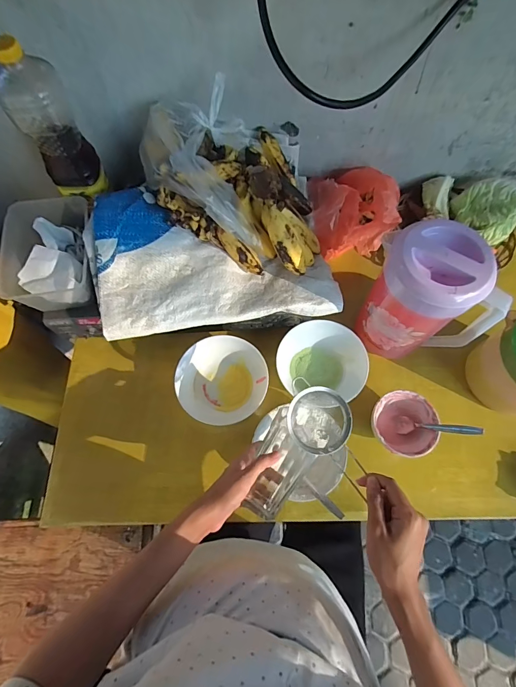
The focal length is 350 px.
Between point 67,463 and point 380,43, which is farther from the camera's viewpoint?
point 67,463

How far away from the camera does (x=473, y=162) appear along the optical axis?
66.4cm

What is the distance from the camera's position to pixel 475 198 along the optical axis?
26.01 inches

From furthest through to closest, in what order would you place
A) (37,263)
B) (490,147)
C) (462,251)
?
(490,147) → (37,263) → (462,251)

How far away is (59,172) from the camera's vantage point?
518mm

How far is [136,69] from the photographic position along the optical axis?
503 millimetres

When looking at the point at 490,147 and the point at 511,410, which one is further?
the point at 490,147

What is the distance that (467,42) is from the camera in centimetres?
48.0

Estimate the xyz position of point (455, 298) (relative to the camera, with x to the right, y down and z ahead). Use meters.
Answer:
(0.250, -0.057, 0.447)

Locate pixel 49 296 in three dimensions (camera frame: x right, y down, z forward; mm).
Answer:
(-311, -71, 528)

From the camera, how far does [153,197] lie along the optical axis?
540 mm

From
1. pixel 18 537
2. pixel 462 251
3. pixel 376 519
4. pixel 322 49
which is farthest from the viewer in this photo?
pixel 18 537

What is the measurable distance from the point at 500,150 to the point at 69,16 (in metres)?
0.70

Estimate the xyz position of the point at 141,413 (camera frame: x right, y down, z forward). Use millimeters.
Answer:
(-196, 117, 594)

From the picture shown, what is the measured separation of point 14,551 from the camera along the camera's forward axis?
725 millimetres

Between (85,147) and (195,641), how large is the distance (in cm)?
60.7

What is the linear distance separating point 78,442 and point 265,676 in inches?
17.53

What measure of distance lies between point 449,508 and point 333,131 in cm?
63.5

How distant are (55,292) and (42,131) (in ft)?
0.70

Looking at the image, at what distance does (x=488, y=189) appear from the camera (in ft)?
2.15

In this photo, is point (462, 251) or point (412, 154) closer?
point (462, 251)

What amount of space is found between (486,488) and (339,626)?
0.32m

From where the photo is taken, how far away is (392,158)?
2.111 ft
